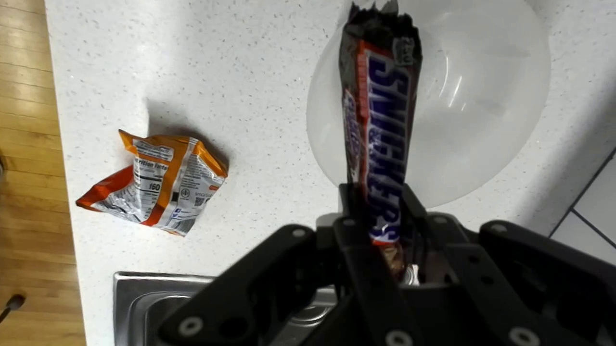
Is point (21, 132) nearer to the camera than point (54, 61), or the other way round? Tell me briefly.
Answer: Closer: point (54, 61)
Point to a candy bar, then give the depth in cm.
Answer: (384, 124), 14 centimeters
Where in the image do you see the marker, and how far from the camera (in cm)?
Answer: I'd need a view that shows the marker, and this one doesn't.
